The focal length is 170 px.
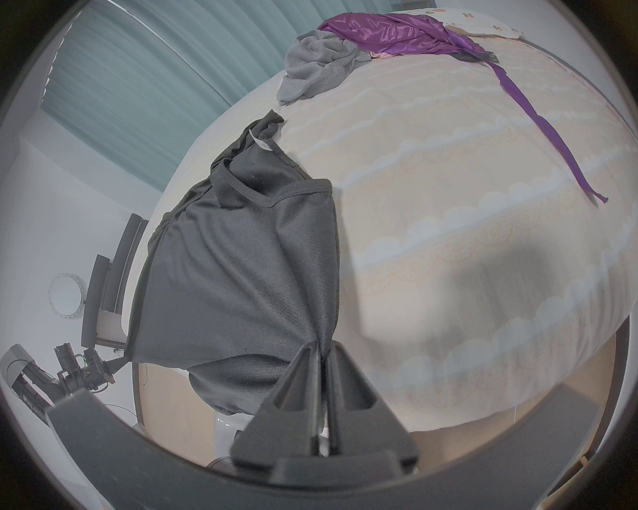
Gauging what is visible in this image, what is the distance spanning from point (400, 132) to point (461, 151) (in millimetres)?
60

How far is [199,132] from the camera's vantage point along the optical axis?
1259mm

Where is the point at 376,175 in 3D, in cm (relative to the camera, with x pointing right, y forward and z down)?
(4.9, 13.3, -6.8)

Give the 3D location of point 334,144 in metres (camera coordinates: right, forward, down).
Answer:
(0.018, 0.173, -0.125)

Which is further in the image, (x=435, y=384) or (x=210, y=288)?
(x=210, y=288)

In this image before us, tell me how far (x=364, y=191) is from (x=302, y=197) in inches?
1.99

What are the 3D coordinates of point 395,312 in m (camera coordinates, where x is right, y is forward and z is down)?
(0.045, 0.093, 0.033)

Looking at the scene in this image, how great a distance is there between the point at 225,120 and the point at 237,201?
80.7 centimetres

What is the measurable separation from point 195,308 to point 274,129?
300 mm

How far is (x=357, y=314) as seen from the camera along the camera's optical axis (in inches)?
4.09

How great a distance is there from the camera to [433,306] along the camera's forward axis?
0.084 m

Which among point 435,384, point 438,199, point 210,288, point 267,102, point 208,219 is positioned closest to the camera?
point 435,384

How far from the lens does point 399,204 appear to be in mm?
115

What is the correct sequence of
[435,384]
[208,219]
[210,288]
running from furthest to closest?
[208,219] → [210,288] → [435,384]

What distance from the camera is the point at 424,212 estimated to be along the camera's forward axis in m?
0.103

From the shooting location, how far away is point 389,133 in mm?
142

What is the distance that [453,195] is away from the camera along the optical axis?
97 mm

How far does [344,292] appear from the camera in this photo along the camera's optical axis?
4.42 inches

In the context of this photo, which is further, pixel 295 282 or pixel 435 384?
pixel 295 282

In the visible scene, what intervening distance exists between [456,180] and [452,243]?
2.07 inches

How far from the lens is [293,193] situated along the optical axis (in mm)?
136
